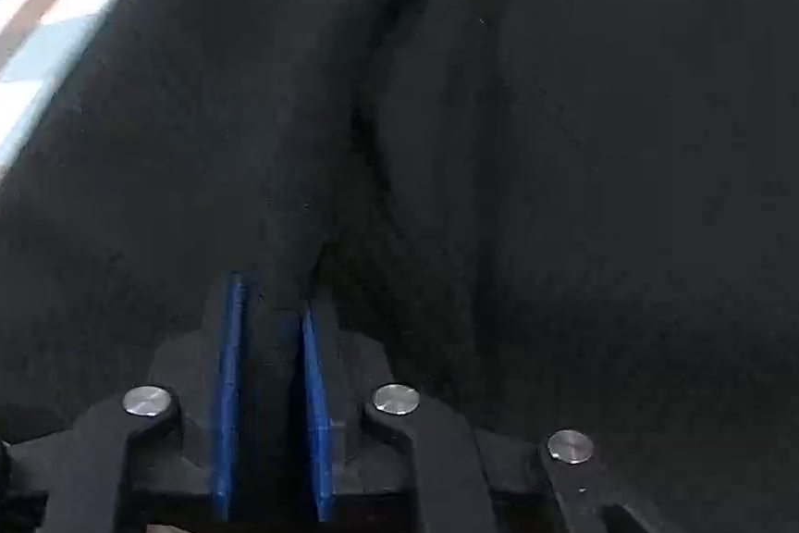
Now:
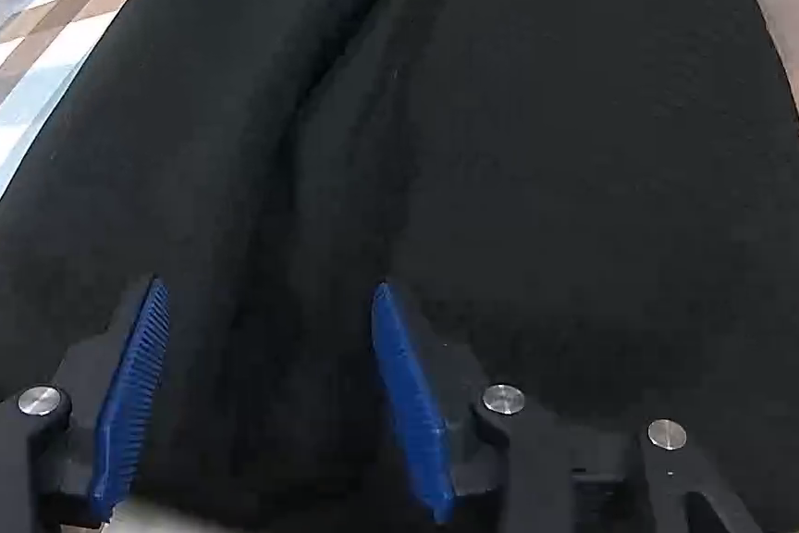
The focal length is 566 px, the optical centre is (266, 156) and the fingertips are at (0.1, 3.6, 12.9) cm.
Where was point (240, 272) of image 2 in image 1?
[314, 250]
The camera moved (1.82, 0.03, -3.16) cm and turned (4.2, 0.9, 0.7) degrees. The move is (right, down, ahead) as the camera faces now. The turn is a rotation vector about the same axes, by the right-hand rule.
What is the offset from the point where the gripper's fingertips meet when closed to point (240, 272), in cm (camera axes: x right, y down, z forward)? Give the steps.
In image 1: (314, 250)
Lens distortion: small
Without the rotation = (314, 250) rotated by (-4.2, -0.9, -0.7) degrees = (307, 293)
Shift in x = 307 - 240 = 67 px
Pixels from centre = 307 - 266 = 41 px
Depth = (focal length * move right - pixels from centre * move ahead) / shift = (566 * 1.82 - 41 * (-3.16)) / 67 = (1030.12 - (-129.56)) / 67 = 1159.68 / 67 = 17.3 cm
Right of the camera = (x - centre x) * depth / focal length = (240 - 266) * 17.3 / 566 = -0.8 cm
Down from the camera = (y - centre y) * depth / focal length = (272 - 156) * 17.3 / 566 = 3.5 cm
Offset = (right, down, depth) - fingertips = (-0.8, 3.5, 17.3) - (0.1, 3.6, 12.9) = (-0.9, -0.1, 4.4) cm
If I closed now, would that point be between the fingertips? no
